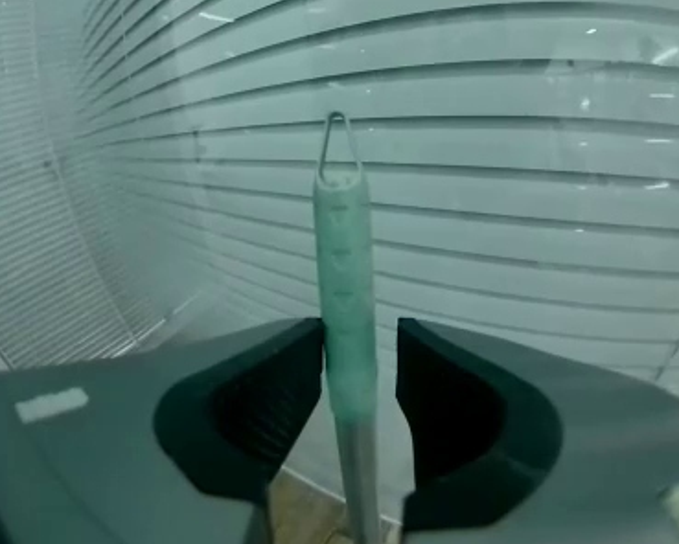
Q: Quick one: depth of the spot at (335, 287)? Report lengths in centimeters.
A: 10.2
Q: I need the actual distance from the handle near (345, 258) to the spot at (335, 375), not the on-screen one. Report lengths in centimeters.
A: 5.3
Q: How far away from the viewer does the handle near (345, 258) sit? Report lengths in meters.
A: 0.097
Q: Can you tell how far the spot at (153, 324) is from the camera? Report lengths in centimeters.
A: 55.4
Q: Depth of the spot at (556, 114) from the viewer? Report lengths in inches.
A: 2.9
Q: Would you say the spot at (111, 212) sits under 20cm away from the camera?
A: Nope
